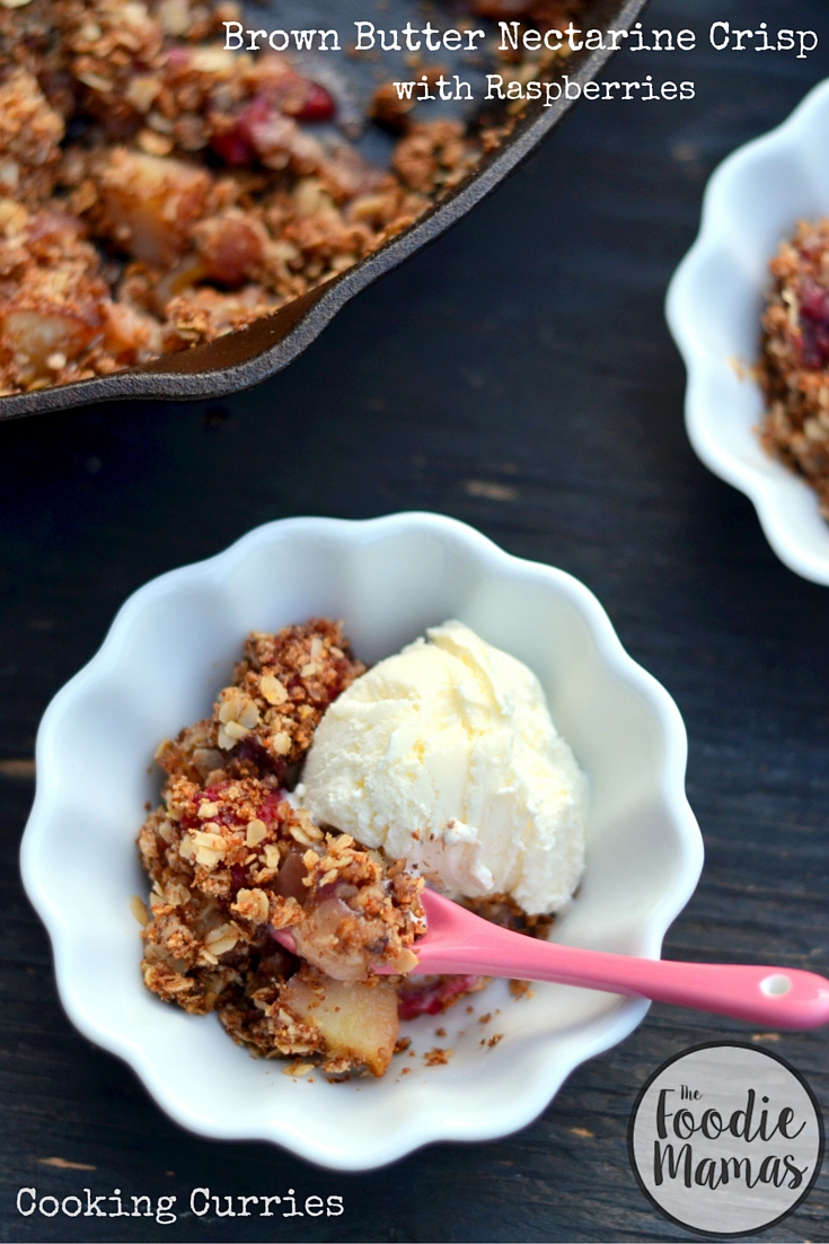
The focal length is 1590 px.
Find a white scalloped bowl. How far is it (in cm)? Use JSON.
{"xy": [380, 619], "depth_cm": 32.2}
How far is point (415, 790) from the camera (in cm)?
29.1
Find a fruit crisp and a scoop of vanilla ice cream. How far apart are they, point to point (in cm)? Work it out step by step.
Fruit crisp: pixel (283, 876), depth ≈ 28.8 cm
Scoop of vanilla ice cream: pixel (455, 771), depth ≈ 29.4 cm
Gap across the image ≈ 3.6 cm
Depth gap = 29.4 − 28.8 = 0.6 cm
Distance = √(gap across the image² + depth gap²) = √(3.6² + 0.6²) = 3.6 cm
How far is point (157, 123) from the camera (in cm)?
33.4
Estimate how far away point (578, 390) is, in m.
0.353
